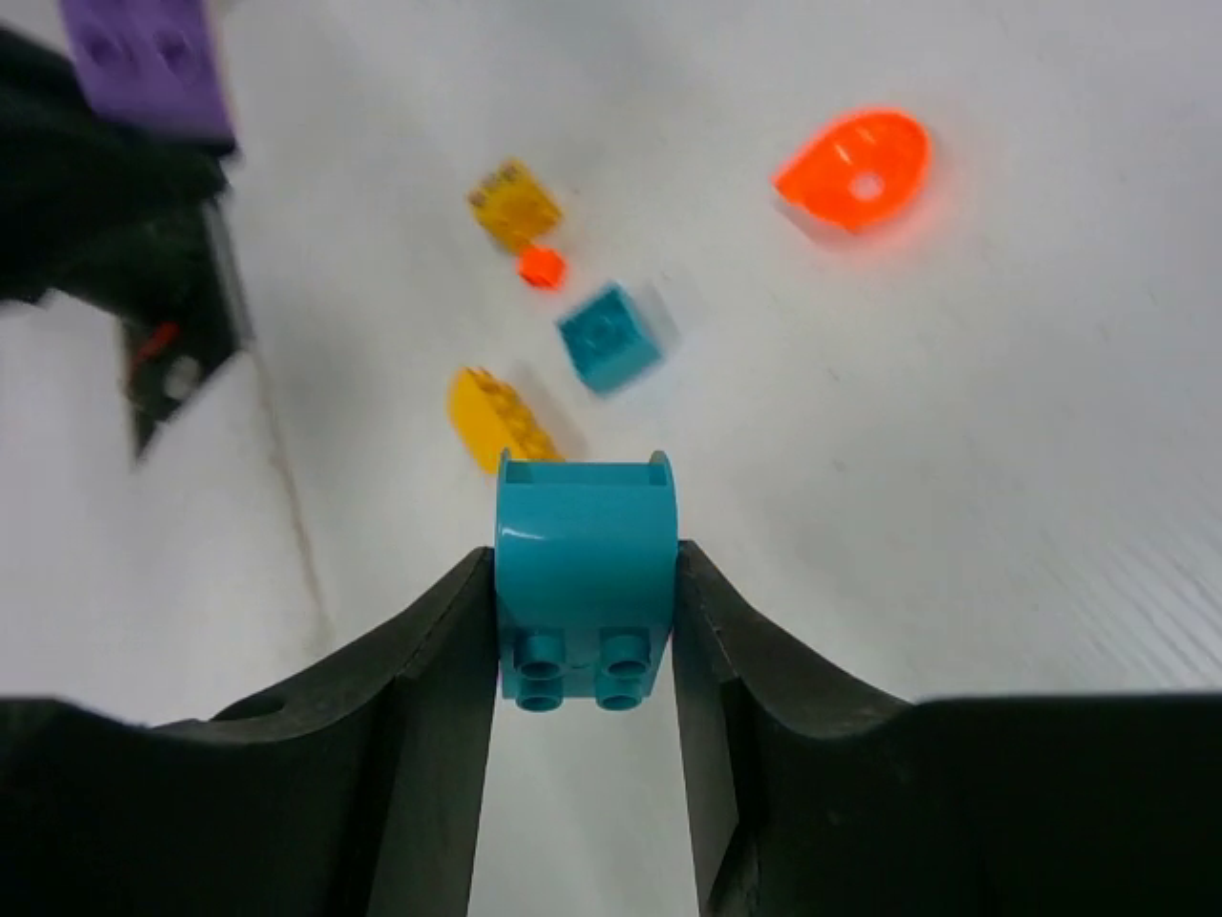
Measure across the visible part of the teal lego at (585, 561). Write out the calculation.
Real size ≈ 4.5 cm
Edges: (584, 696), (587, 465)
Size in the image = sqrt((587 - 584)^2 + (696 - 465)^2) = 231 px
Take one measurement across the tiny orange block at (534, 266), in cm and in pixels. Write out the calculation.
Real size ≈ 2.2 cm
Edges: (518, 262), (564, 273)
Size in the image = sqrt((564 - 518)^2 + (273 - 262)^2) = 47 px
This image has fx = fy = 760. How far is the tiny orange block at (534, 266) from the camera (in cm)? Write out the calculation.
Distance = focal length * real size / size in the image = 760 * 2.2 / 47 = 35.6 cm
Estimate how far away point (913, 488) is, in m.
0.250
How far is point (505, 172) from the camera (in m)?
0.350
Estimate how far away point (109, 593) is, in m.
0.462
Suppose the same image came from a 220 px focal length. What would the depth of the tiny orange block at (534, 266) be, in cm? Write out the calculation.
Distance = focal length * real size / size in the image = 220 * 2.2 / 47 = 10.3 cm
